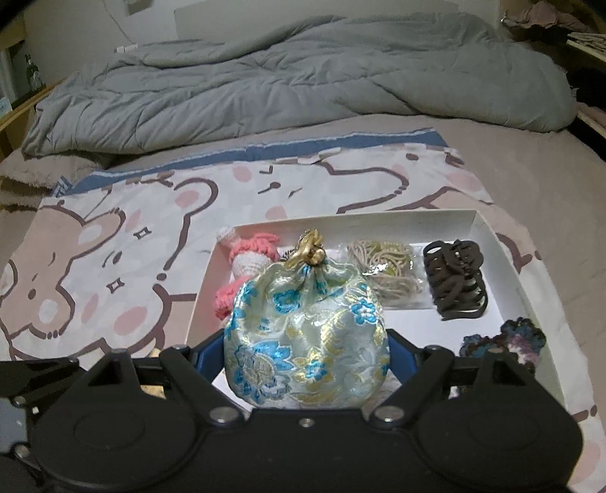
How far from the camera would you say pixel column 286, row 79 is?
=> 60 centimeters.
What distance is the dark crochet flower at column 508, row 339 from the camera at?
=> 18 centimeters.
I want to know how far the grey duvet at column 284, row 75 is from the camera.
=> 61 centimeters.
What is the depth separation between the tray at column 489, row 234 and the cartoon bear blanket at column 114, row 272, the farther of the two?
=> 7 centimeters.
